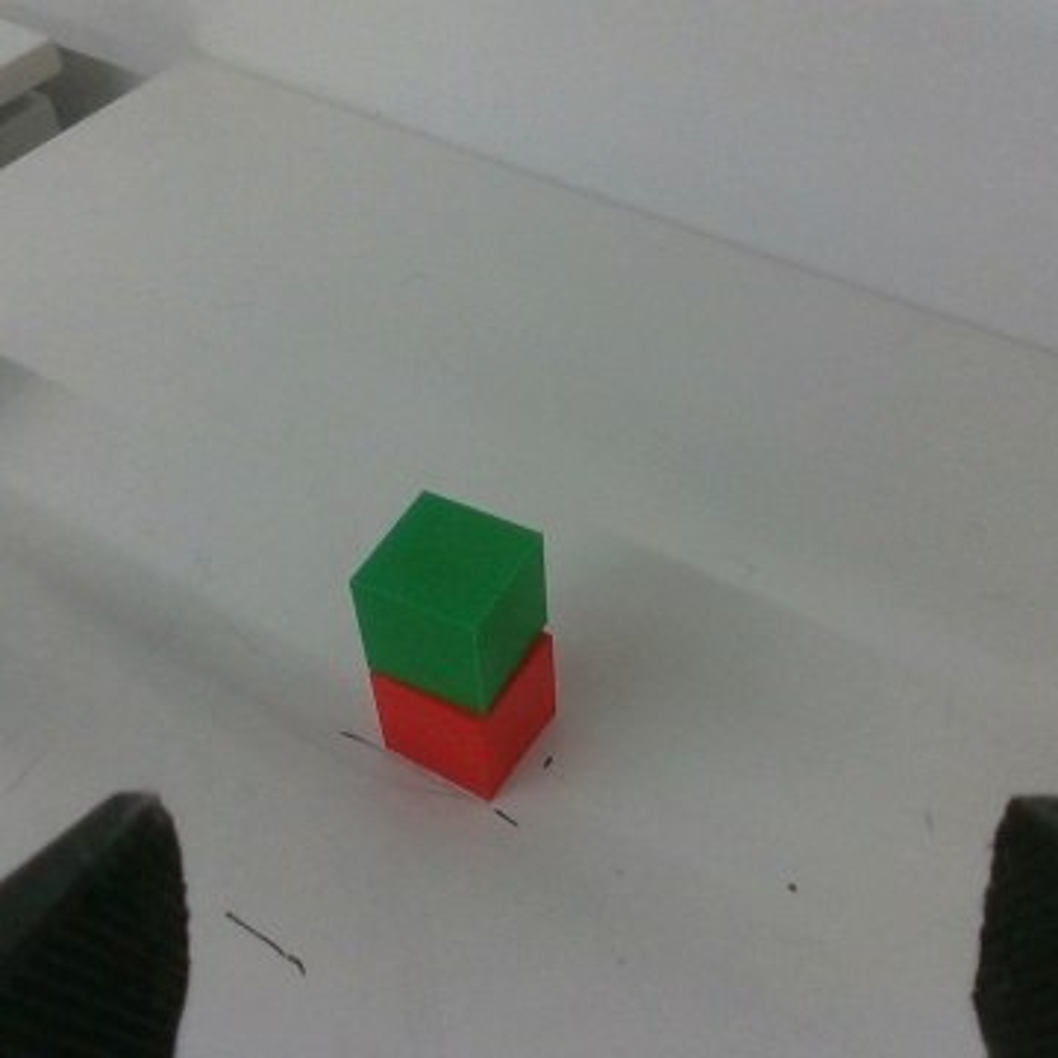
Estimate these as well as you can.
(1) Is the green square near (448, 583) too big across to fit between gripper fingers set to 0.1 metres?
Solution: Nope.
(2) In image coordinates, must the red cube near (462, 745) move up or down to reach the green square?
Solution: Up.
